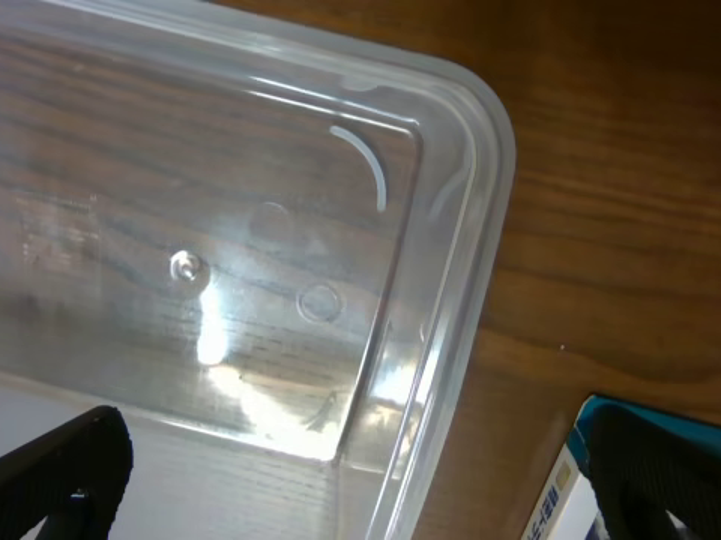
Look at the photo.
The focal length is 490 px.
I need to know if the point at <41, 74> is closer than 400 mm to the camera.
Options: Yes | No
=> Yes
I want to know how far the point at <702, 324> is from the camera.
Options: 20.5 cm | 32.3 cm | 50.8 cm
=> 20.5 cm
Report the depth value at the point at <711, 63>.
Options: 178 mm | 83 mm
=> 178 mm
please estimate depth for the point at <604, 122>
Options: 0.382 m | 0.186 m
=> 0.186 m
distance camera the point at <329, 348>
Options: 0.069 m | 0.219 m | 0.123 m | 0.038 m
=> 0.219 m
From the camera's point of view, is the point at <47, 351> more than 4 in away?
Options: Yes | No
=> Yes
